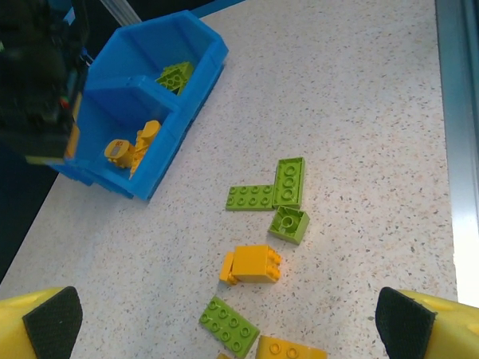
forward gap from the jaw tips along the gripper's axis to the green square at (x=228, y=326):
6in
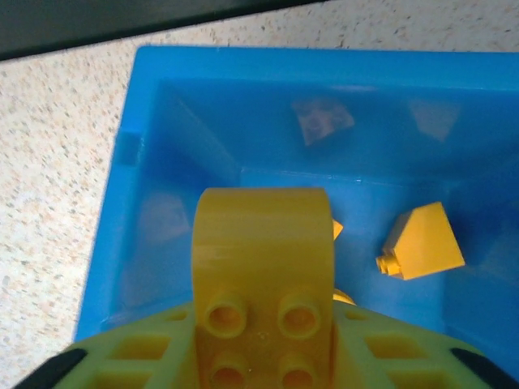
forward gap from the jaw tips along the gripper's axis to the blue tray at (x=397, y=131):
2in
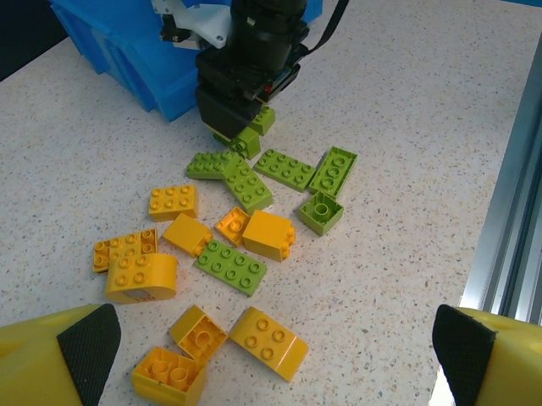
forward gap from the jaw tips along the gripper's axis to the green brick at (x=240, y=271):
7in
